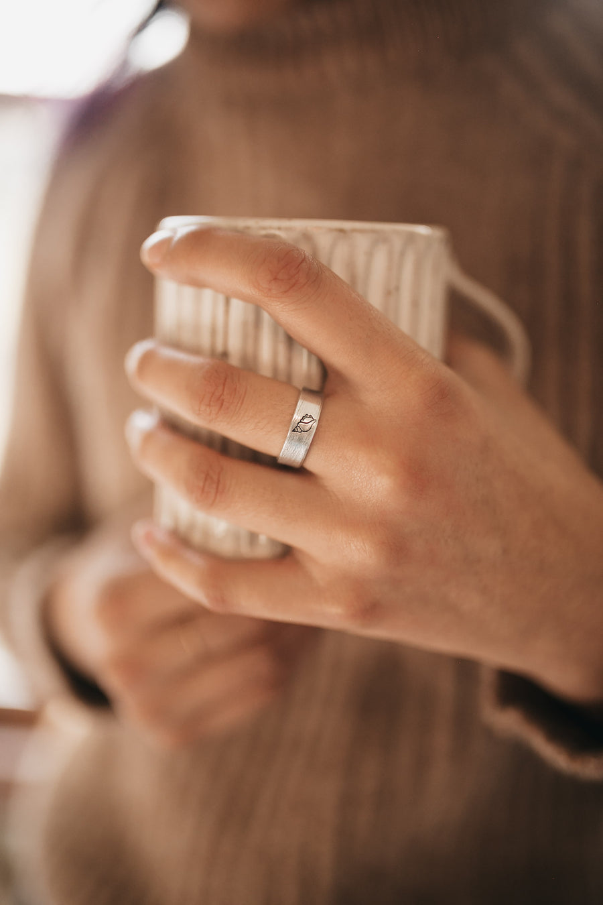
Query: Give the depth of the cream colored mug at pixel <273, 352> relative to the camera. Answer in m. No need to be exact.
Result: 0.19m
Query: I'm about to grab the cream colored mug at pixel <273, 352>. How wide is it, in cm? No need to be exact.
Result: 10cm
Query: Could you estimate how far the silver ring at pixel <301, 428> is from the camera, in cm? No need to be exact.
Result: 18cm
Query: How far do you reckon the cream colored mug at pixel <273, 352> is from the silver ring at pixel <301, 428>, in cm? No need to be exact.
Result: 2cm
